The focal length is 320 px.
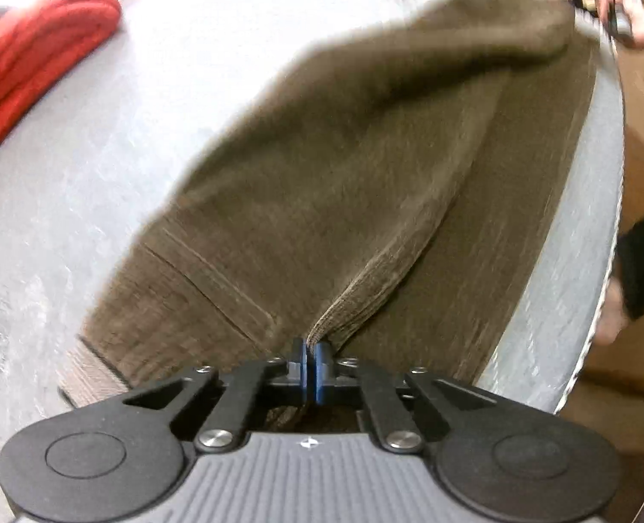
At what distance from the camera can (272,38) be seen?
0.391 meters

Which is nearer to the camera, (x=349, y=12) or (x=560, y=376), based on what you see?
(x=560, y=376)

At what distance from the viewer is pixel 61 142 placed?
375 mm

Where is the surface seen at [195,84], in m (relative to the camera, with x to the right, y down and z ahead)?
(-0.165, -0.238, 0.362)

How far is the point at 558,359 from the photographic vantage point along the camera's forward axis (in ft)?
0.639

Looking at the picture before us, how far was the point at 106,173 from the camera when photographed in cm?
31.7

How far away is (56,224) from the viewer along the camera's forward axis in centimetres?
30.2

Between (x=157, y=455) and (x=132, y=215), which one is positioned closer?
(x=157, y=455)

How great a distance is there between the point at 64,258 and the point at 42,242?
2.78 inches

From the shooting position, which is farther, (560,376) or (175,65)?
(175,65)

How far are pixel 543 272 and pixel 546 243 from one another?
0.026m

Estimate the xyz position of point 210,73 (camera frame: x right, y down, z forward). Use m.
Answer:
(-0.148, -0.257, 0.369)

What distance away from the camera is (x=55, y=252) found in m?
0.283

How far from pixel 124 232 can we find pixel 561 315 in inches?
15.74

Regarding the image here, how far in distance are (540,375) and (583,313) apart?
0.072 metres

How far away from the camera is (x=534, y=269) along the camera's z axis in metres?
0.216

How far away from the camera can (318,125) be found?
232mm
